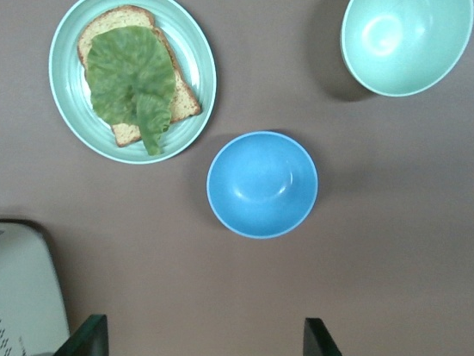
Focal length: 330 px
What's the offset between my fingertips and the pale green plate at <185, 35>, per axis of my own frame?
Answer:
Roughly 1.6 inches left, 9.7 inches up and 9.9 inches forward.
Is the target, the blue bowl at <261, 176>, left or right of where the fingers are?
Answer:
It's right for the blue bowl at <261, 176>.
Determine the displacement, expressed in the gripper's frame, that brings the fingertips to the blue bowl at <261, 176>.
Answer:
Measured from the fingertips in the tool frame, the blue bowl at <261, 176> lies 2.2 inches right, 3.2 inches up and 11.7 inches forward.
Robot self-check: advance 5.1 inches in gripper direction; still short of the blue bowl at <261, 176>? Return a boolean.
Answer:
true
